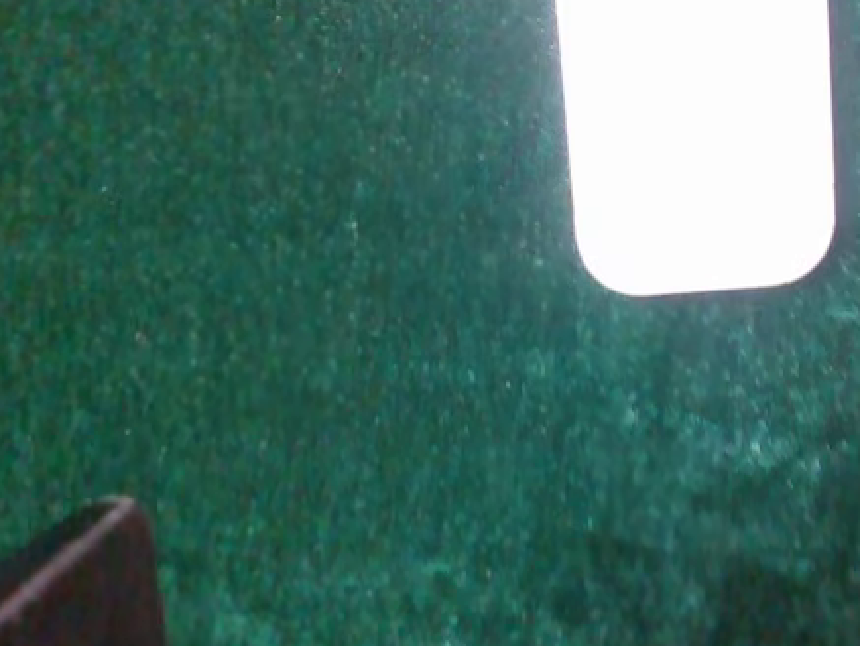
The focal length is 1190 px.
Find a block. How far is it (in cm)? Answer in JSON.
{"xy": [695, 42], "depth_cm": 29.8}
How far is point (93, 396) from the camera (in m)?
0.31
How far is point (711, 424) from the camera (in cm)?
31.4
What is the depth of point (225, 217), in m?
0.31
